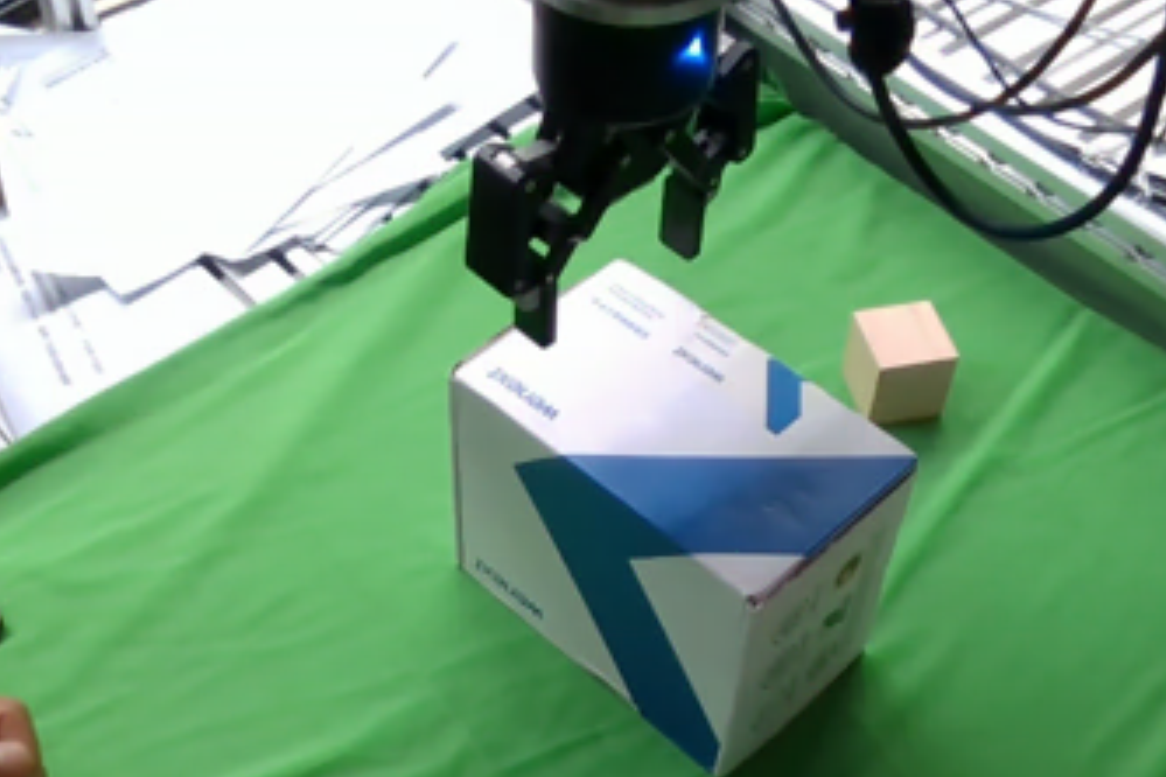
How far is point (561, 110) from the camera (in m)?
0.642
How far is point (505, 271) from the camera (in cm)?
66.9
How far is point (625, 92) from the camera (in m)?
0.625
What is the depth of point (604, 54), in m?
0.613
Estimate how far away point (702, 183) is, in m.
0.724
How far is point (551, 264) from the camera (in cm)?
68.6
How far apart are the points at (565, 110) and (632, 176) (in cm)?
5.7
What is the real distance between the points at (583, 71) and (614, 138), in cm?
4.4
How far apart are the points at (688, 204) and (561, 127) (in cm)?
11.1
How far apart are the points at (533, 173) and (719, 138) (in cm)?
12.7
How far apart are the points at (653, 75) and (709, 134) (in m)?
0.118
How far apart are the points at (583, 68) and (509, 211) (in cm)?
6.2
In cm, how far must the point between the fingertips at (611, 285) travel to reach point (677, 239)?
4.2
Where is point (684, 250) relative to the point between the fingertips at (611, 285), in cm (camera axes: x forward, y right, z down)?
1.4, 3.5, -1.9
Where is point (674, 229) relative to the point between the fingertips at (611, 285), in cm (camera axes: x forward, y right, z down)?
1.2, 3.0, -2.9
